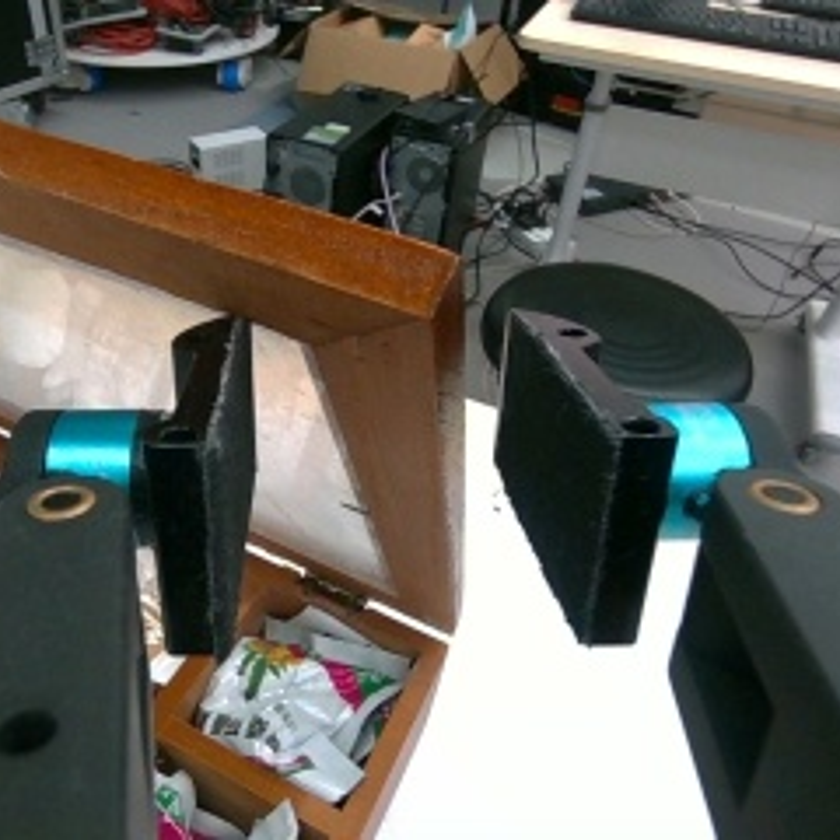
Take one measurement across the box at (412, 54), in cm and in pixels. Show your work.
Physical span: about 68.4 cm
Edges: (307, 49), (520, 61)
Span in the image = sqrt((520 - 307)^2 + (61 - 49)^2) = 213 px
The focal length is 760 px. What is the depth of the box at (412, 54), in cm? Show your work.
Distance = focal length * physical span / span in the image = 760 * 68.4 / 213 = 244.1 cm
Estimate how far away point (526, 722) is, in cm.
27.9
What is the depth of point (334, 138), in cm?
152.0
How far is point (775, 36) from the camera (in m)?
1.090
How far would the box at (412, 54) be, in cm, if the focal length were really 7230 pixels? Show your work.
Distance = focal length * physical span / span in the image = 7230 * 68.4 / 213 = 2321.7 cm
